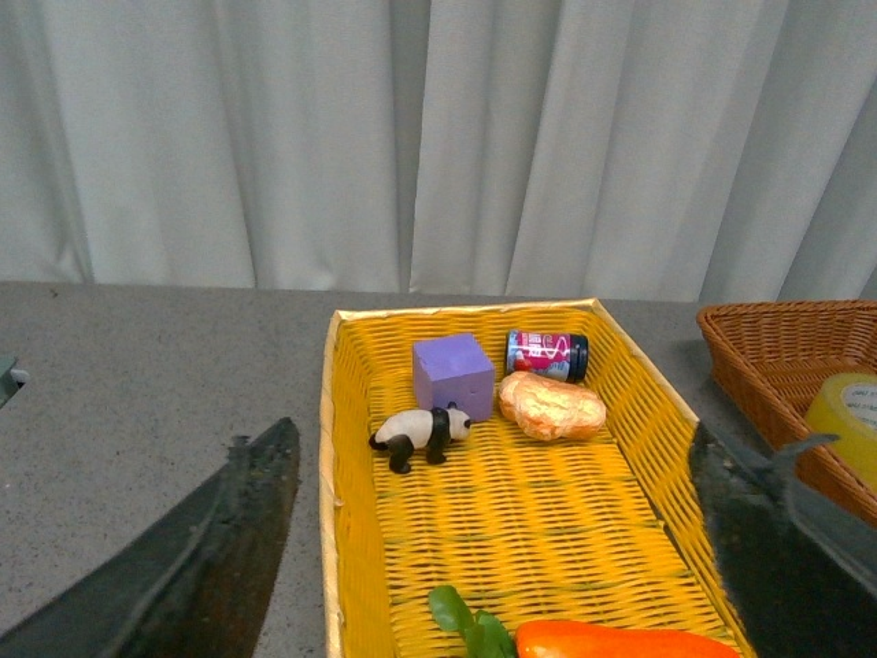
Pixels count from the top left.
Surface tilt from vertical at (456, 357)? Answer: 89°
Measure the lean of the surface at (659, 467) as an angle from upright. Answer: 24°
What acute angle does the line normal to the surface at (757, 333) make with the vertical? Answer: 67°
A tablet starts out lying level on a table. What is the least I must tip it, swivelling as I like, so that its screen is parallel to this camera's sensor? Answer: 57°
